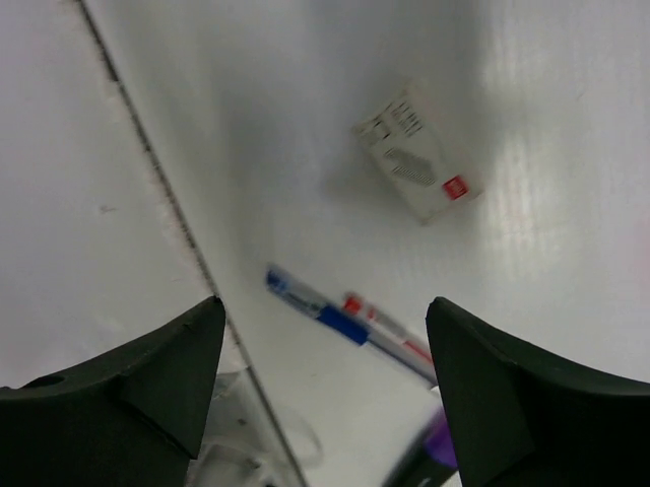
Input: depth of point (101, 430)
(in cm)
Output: Maybe 6.8 centimetres.
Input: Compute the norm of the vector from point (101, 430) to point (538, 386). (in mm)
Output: 78 millimetres
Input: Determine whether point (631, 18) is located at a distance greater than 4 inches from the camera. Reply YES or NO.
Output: YES
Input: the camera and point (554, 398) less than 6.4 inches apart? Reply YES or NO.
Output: YES
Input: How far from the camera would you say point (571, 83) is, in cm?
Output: It's roughly 15.3 centimetres from the lens.
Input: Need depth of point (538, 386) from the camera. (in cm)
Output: Close to 7.2 centimetres.
